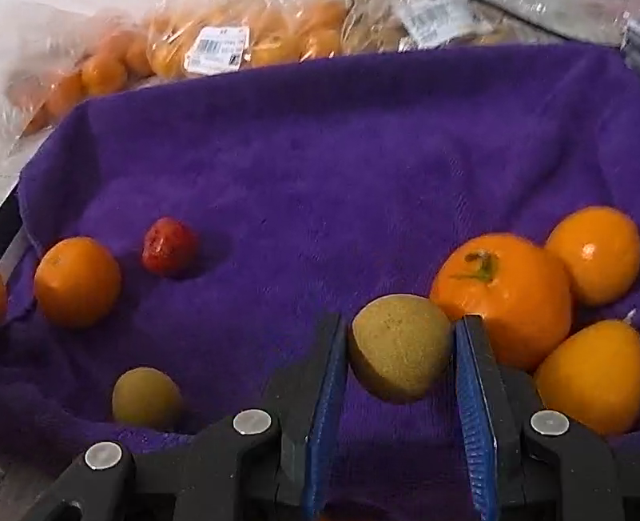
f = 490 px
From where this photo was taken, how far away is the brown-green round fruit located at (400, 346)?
11.0 cm.
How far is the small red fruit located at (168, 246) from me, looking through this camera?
19.7 cm.
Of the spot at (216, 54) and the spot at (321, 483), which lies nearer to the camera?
The spot at (321, 483).
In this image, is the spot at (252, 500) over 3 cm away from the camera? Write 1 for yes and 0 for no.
1
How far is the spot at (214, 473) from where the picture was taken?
7.1 cm.
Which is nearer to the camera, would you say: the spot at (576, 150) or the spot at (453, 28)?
The spot at (576, 150).
